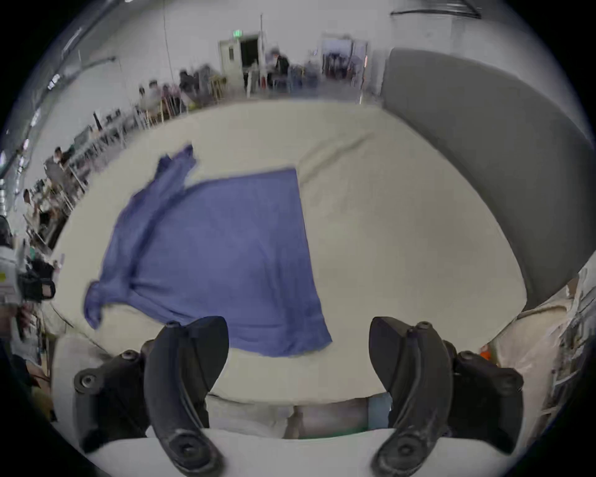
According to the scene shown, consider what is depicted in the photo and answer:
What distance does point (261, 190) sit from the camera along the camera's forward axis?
38.2cm

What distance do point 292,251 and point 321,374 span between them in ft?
0.639

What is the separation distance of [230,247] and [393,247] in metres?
0.300

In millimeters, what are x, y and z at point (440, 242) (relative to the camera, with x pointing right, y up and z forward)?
(321, -8, 312)

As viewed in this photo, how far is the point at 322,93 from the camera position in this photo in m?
3.810

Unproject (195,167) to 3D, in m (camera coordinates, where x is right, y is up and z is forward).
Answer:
(-0.318, 0.222, 0.461)

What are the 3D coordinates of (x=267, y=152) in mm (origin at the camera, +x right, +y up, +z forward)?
(-92, 264, 492)

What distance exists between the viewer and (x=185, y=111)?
3199 mm

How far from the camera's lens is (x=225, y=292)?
250 mm

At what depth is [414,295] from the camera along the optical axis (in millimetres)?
252

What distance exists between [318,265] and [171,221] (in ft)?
1.106

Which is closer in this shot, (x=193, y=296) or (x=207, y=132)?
(x=193, y=296)

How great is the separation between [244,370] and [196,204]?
13.89 inches

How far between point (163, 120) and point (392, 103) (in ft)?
16.482

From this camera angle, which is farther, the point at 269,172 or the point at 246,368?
the point at 269,172

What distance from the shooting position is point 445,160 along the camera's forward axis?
55.6 centimetres

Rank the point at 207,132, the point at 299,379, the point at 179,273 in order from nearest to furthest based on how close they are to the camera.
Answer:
the point at 299,379, the point at 179,273, the point at 207,132

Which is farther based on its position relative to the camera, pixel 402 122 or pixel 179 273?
pixel 402 122

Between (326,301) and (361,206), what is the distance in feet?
0.709

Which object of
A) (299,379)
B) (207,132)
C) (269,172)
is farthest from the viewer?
(207,132)

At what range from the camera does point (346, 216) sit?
341 millimetres

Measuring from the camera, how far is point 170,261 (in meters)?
0.277

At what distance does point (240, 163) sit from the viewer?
1.490 ft
